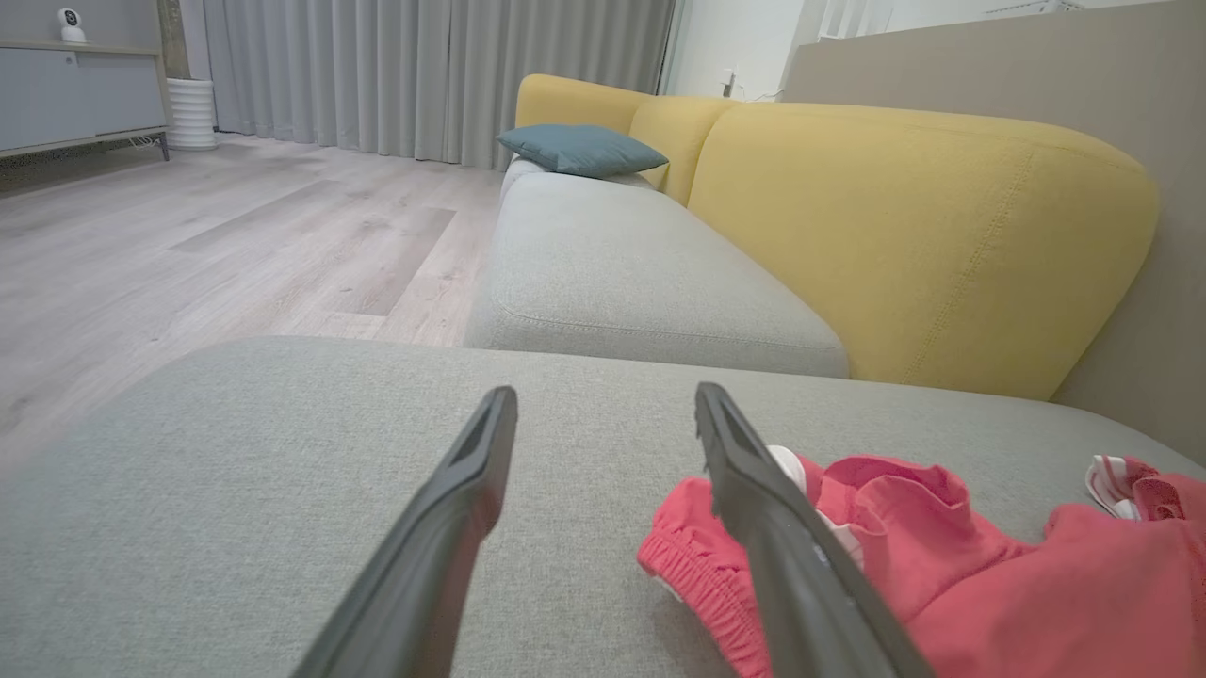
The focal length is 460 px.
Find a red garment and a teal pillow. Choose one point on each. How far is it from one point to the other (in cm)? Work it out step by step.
Red garment: pixel (1078, 605), depth ≈ 19.7 cm
Teal pillow: pixel (592, 152), depth ≈ 157.2 cm
Difference across the image ≈ 86.3 cm
Depth difference = 157.2 − 19.7 = 137.5 cm
Straight-line distance = √(difference across the image² + depth difference²) = √(86.3² + 137.5²) = 162.3 cm
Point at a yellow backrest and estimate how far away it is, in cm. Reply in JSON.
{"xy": [953, 229], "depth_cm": 59.1}
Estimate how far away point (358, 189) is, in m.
2.271
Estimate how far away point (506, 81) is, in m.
3.181
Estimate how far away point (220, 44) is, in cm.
283.1
